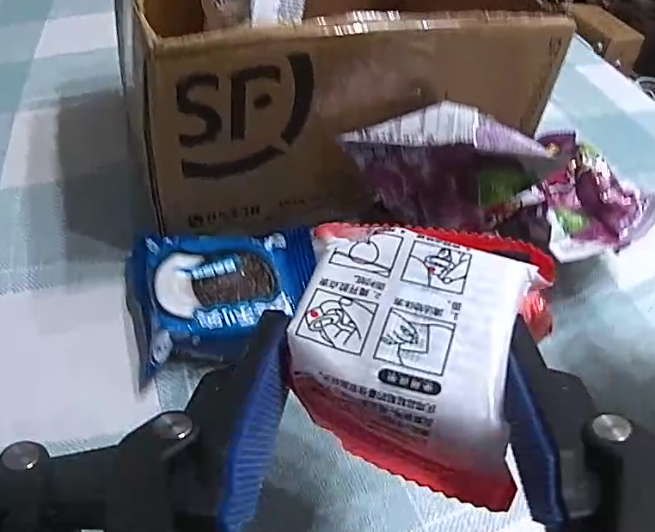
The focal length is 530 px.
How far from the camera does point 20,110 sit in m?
0.332

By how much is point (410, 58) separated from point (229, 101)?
3.42 inches

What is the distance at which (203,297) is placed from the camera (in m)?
0.213

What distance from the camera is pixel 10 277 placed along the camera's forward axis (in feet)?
0.794

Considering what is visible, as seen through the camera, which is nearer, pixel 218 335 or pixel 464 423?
pixel 464 423

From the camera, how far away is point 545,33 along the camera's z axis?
245 millimetres

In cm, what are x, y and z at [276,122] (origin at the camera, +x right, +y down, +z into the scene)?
(-2.4, -6.4, 23.3)

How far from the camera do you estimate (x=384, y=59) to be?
22.8cm

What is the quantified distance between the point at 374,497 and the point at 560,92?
383 mm

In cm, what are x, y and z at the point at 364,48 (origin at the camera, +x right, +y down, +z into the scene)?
(1.5, -9.5, 21.9)

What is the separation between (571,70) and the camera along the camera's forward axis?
457mm

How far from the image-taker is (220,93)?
21.0 centimetres

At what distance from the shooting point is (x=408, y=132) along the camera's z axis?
227mm

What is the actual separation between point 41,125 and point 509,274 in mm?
331

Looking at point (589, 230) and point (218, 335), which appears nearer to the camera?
point (218, 335)

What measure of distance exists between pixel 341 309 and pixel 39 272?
0.198 meters

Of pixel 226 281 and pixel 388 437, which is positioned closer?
pixel 388 437
